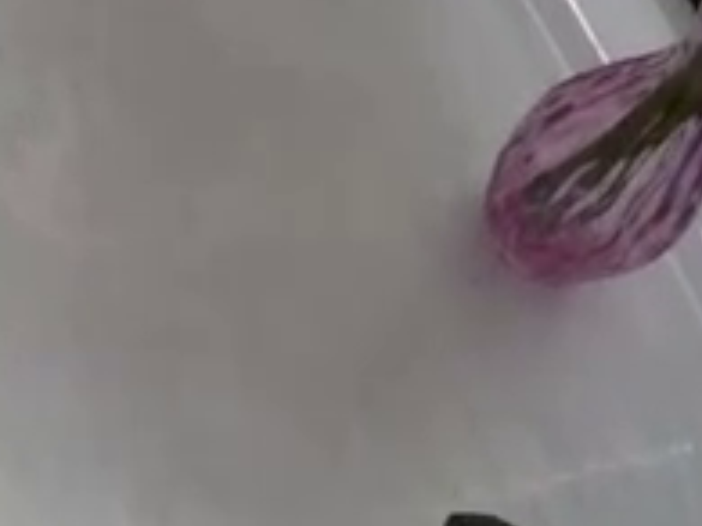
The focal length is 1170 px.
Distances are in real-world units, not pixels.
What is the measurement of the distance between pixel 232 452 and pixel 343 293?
7.1 cm

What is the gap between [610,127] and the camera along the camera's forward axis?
36.9cm

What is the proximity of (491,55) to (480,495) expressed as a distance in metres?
0.182

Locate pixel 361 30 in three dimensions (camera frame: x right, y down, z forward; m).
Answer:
(0.001, -0.084, 0.446)

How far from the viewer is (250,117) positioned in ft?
1.315

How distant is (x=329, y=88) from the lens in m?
0.423

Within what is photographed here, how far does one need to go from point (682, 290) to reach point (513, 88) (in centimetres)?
9.5

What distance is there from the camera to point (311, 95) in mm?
417

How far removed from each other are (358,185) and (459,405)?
0.270 ft

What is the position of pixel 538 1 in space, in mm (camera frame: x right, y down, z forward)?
(69, -101, 496)

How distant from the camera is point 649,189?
366 mm

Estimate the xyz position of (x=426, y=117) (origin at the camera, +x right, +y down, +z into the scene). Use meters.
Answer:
(0.024, -0.051, 0.436)

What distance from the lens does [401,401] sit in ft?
1.199

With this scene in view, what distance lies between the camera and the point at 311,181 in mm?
397

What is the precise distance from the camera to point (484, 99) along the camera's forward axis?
0.452m

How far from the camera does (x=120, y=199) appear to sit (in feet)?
1.177

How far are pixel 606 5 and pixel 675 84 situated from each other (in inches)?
6.50
